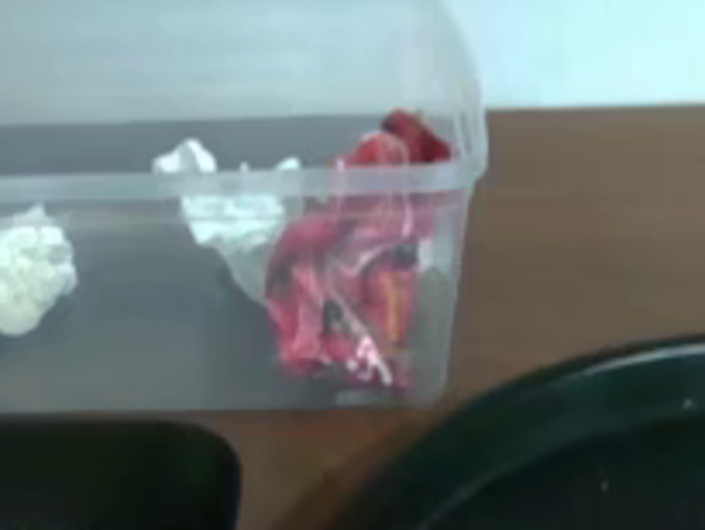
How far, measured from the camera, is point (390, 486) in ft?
1.120

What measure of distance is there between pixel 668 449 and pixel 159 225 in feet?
0.606

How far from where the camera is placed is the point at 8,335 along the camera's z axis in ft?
1.229

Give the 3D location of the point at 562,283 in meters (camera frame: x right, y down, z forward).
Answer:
(0.089, 0.008, 0.478)

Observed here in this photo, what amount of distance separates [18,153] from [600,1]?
0.322 metres

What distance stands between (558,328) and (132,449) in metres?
0.191

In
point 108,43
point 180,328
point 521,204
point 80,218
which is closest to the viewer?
point 80,218

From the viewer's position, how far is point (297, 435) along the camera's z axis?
0.388 metres

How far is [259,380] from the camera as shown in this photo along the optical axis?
391mm

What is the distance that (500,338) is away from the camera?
1.451 ft

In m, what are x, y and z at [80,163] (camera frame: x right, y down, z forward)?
(-0.139, -0.052, 0.567)

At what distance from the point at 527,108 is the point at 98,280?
34.5 centimetres

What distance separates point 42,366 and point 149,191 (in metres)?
0.086

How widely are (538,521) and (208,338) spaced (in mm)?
124

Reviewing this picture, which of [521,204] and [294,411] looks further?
[521,204]

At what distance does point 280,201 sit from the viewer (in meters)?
0.343

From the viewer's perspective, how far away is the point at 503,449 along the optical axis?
1.216 feet

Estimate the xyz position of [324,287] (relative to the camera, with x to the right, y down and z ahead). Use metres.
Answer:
(-0.009, 0.007, 0.367)

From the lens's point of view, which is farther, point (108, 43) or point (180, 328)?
point (108, 43)

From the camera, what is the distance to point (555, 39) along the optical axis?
2.033ft

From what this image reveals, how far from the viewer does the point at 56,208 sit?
0.341 metres

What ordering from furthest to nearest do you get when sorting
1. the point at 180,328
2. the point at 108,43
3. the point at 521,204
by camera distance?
the point at 108,43
the point at 521,204
the point at 180,328

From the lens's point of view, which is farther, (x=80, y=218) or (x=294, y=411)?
(x=294, y=411)
